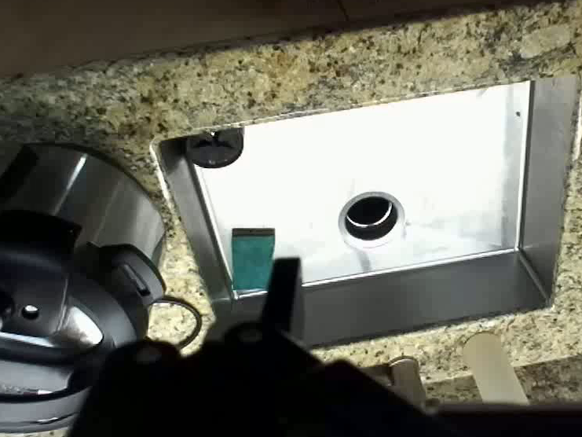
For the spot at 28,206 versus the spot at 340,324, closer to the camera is the spot at 28,206.
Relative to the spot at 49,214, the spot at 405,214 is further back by 35 cm.
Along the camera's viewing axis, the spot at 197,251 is 80 cm out.
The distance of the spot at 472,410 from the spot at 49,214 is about 49 cm.
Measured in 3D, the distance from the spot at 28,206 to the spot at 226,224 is 36 cm.
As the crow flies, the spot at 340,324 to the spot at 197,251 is 25 cm.
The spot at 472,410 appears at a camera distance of 9 cm.
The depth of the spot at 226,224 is 86 cm.
